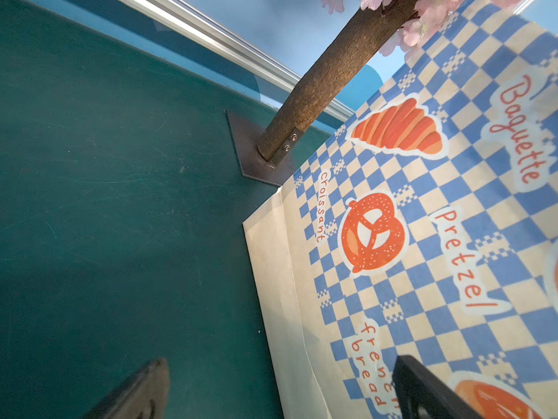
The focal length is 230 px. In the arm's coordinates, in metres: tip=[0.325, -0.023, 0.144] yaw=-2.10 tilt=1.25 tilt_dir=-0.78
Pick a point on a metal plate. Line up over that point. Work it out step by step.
Metal plate: at (246, 131)
Spot straight below the gripper: (178, 392)
Offset right in the picture ≈ 0.015 m
Offset up in the picture ≈ 0.351 m
Picture right, in the arm's axes = (cos(yaw), sin(yaw)) = (cos(-2.10), sin(-2.10)) = (-0.505, -0.863)
Picture up, in the arm's axes = (-sin(yaw), cos(yaw)) = (0.863, -0.505)
Move = offset right × picture right + offset up × picture up = 0.015 × (-0.505, -0.863) + 0.351 × (0.863, -0.505) = (0.295, -0.190) m
Goal = tip + move = (0.325, -0.023) + (0.295, -0.190) = (0.620, -0.213) m
Distance to move = √(0.295² + (-0.190)²) = 0.351 m
Lined up before the move (within 0.02 m)? 0.351 ≥ 0.02, so no
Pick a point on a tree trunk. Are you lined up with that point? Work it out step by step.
Tree trunk: at (371, 27)
Spot straight below the gripper: (178, 392)
Offset right in the picture ≈ 0.067 m
Offset up in the picture ≈ 0.318 m
Picture right, in the arm's axes = (cos(yaw), sin(yaw)) = (cos(-2.10), sin(-2.10)) = (-0.505, -0.863)
Picture up, in the arm's axes = (-sin(yaw), cos(yaw)) = (0.863, -0.505)
Move = offset right × picture right + offset up × picture up = 0.067 × (-0.505, -0.863) + 0.318 × (0.863, -0.505) = (0.241, -0.218) m
Goal = tip + move = (0.325, -0.023) + (0.241, -0.218) = (0.566, -0.241) m
Distance to move = √(0.241² + (-0.218)²) = 0.325 m
Lined up (within 0.02 m)? 0.325 ≥ 0.02, so no
